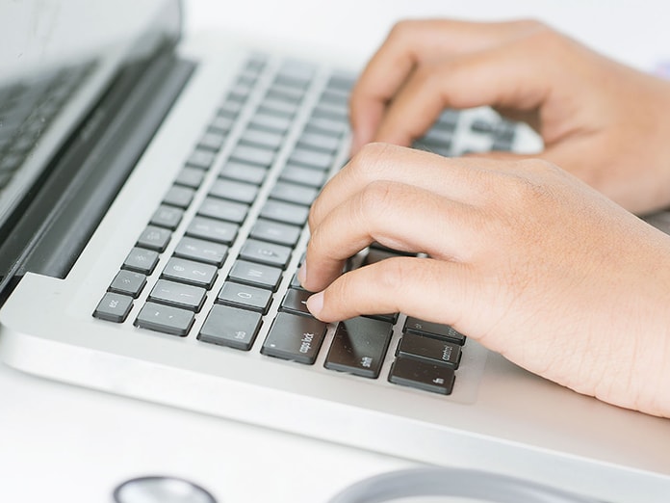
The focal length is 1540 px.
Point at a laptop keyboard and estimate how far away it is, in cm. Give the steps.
Position in the image: (272, 239)
Edge pixels: (208, 127), (354, 375)
Span in the image = sqrt((354 - 208)^2 + (375 - 127)^2) = 288 px
Real span ≈ 9.7 cm
Distance = focal length * real span / span in the image = 1540 * 9.7 / 288 = 51.9 cm
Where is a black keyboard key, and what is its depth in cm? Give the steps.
Position in the image: (360, 346)
Edge pixels: (327, 368), (389, 325)
Span in the image = sqrt((389 - 327)^2 + (368 - 325)^2) = 75 px
Real span ≈ 2.4 cm
Distance = focal length * real span / span in the image = 1540 * 2.4 / 75 = 49.3 cm
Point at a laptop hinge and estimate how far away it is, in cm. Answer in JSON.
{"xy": [90, 171], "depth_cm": 56.3}
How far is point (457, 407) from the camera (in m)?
0.46
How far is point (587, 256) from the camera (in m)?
0.48
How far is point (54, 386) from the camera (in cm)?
46.7
